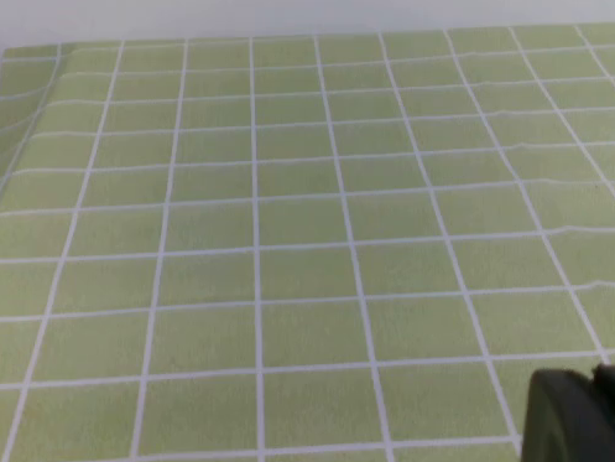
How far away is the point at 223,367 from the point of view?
12.74 inches

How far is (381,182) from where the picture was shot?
42.5 centimetres

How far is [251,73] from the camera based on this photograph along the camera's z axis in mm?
529

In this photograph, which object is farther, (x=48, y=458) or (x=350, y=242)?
(x=350, y=242)

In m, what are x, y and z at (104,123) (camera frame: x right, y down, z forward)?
(-0.130, -0.069, 0.484)

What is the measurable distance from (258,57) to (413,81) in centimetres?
11.6

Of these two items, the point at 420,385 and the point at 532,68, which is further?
the point at 532,68

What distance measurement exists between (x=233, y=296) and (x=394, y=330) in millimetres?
78

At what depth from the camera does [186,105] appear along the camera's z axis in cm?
49.8

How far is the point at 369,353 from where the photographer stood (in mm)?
327

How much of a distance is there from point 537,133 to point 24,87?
1.157ft

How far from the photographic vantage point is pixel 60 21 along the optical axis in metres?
0.563

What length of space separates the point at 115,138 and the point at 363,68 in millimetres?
179

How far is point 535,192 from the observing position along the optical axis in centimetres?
41.2

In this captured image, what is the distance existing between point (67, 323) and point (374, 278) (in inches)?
5.72

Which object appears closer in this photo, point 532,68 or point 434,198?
point 434,198

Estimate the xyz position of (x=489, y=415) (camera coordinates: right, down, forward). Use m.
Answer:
(0.072, 0.073, 0.301)

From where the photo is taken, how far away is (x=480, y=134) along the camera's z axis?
1.509ft

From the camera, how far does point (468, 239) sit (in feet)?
1.256

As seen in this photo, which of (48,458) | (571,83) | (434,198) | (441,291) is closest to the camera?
(48,458)

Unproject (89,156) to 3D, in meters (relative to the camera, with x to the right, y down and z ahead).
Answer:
(-0.131, -0.045, 0.454)

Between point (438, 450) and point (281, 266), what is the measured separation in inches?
4.86

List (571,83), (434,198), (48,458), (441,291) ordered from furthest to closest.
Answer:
(571,83), (434,198), (441,291), (48,458)
